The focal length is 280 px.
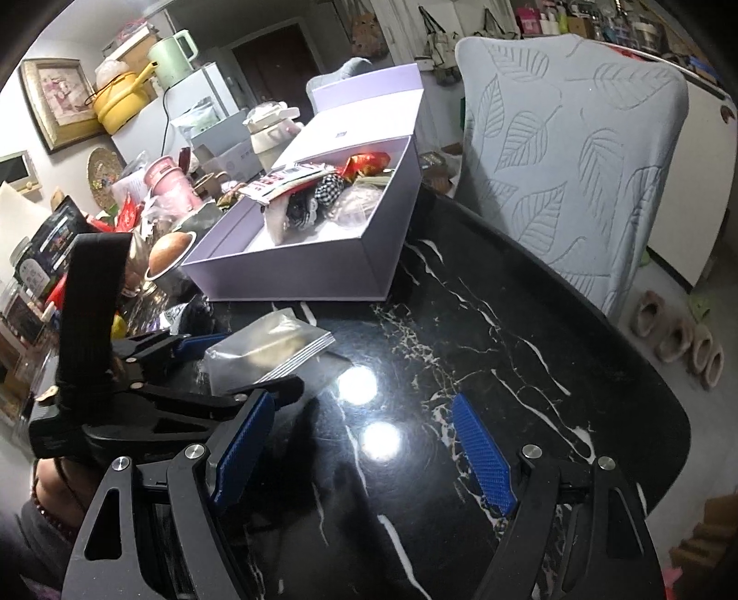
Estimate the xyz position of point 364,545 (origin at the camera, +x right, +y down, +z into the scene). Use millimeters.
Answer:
(0, 118, 111)

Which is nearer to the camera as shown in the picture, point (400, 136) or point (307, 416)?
point (307, 416)

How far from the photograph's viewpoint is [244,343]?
7.22 inches

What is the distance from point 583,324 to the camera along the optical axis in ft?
0.481

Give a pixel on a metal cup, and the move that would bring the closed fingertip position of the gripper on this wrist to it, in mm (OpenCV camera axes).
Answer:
(178, 281), offset (-244, -81, 185)

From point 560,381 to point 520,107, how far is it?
460 millimetres

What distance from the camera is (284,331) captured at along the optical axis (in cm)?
18.9

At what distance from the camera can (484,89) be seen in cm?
36.6

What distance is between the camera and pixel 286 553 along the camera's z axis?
4.51 inches

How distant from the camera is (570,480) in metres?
0.058

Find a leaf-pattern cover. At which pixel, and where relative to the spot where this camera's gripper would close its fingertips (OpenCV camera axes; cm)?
(577,153), offset (31.0, -27.2, 14.5)

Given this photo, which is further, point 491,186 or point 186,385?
point 491,186

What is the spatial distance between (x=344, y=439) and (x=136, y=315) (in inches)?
17.66

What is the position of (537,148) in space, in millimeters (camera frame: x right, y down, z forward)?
(279, -268, 337)

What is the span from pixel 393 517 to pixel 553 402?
0.106m

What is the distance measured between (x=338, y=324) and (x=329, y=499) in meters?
0.125

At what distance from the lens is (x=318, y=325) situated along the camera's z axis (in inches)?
8.68

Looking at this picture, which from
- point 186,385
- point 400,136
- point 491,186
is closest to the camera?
point 186,385

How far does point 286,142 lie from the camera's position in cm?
44.8
